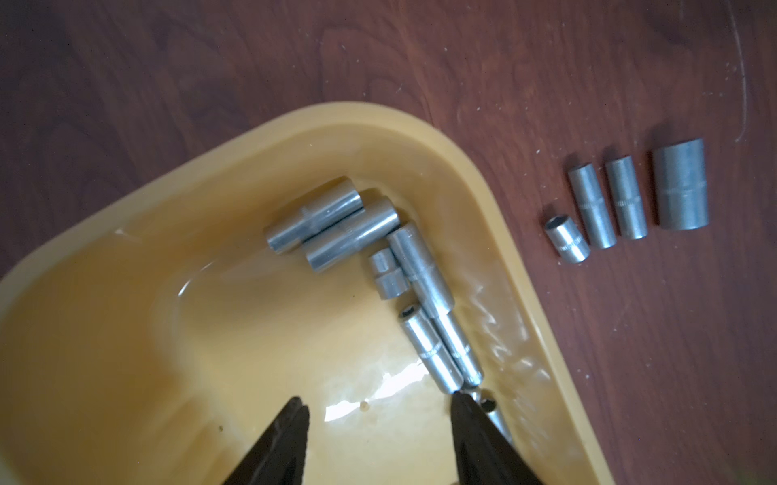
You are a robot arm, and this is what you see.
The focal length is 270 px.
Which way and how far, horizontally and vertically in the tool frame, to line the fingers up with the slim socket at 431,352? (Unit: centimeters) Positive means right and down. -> (2.6, 3.0)
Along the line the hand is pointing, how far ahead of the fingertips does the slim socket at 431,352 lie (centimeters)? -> 4.8
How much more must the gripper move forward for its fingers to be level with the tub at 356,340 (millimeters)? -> 53
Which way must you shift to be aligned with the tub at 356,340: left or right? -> left
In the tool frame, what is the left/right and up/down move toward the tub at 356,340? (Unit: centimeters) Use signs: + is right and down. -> (-1.6, 2.7)
